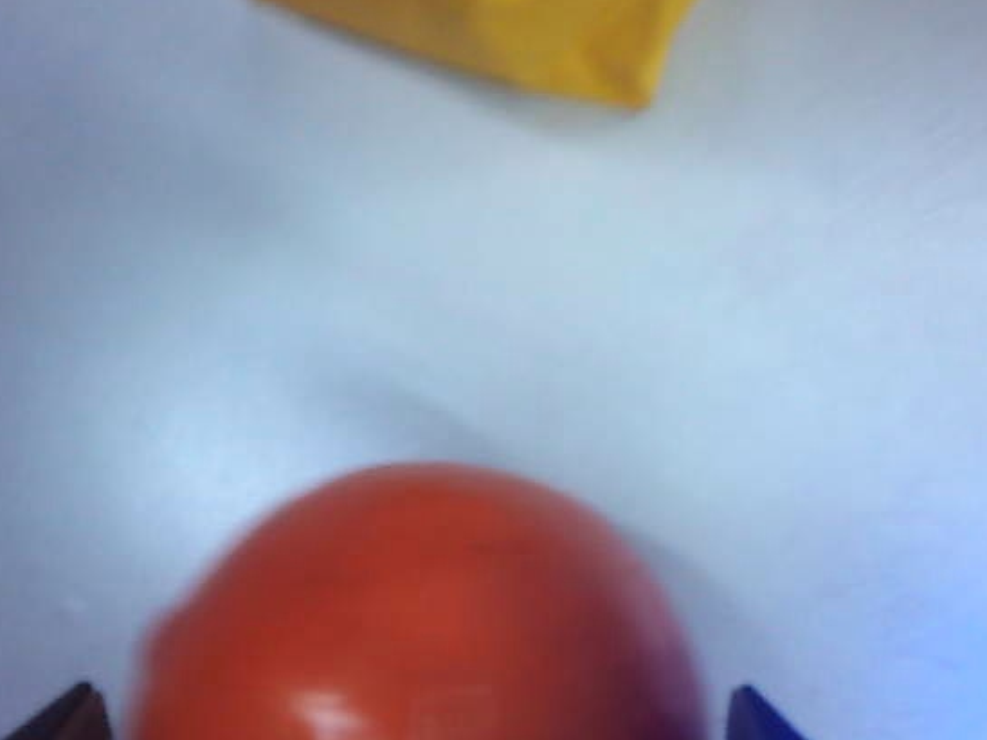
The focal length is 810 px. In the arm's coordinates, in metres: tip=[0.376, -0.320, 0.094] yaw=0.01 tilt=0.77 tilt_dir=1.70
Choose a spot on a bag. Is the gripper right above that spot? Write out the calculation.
Bag: pixel (559, 15)
Where the gripper would land: (412, 696)
Gap right in the picture: about 0.015 m
Gap up in the picture: about 0.113 m
Picture right, in the arm's axes = (cos(yaw), sin(yaw)) = (cos(0.01), sin(0.01)) = (1.000, 0.010)
Picture up, in the arm's axes = (-sin(yaw), cos(yaw)) = (-0.010, 1.000)
Move = gap right * picture right + gap up * picture up = 0.015 * (1.000, 0.010) + 0.113 * (-0.010, 1.000) = (0.014, 0.113) m
Target = tip + move = (0.376, -0.320) + (0.014, 0.113) = (0.390, -0.207) m
Length of the move = sqrt(0.014^2 + 0.113^2) = 0.114 m
Lined up (within 0.02 m)? 0.114 >= 0.02, so no
